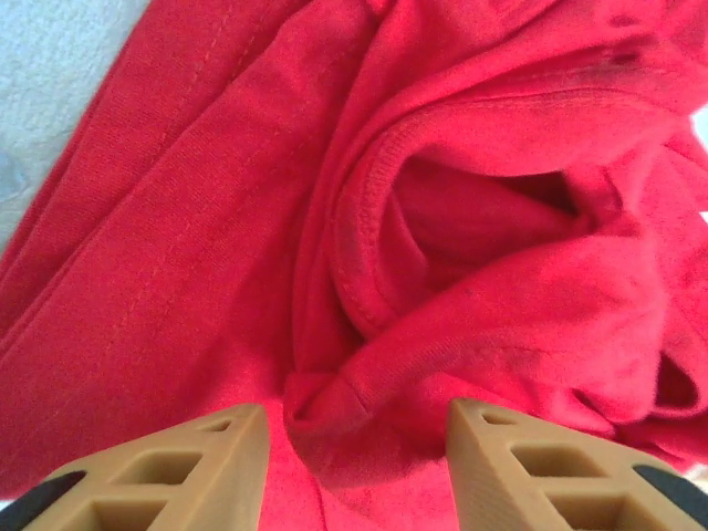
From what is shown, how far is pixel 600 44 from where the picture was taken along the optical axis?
9.3cm

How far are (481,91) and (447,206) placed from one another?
0.029 m

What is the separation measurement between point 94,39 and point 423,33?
6.6 cm

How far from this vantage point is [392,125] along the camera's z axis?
0.307ft

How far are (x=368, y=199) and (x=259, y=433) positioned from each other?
54 mm

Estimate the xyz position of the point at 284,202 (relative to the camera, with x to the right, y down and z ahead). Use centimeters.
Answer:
(-1.5, -1.4, 10.2)

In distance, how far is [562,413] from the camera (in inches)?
4.40

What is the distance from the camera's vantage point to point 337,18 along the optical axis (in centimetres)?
9.5

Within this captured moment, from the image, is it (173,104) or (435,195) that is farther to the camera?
(435,195)

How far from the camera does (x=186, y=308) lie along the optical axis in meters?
0.096

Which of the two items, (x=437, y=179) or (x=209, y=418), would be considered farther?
(x=437, y=179)

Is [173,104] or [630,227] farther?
[630,227]

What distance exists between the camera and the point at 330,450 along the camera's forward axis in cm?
9.4

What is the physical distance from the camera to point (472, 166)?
98 millimetres

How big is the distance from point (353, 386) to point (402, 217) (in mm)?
41

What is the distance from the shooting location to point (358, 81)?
0.315ft

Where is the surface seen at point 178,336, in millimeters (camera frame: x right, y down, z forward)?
(-38, 17, 96)

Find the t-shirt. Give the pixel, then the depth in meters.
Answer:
(388,221), 0.101 meters
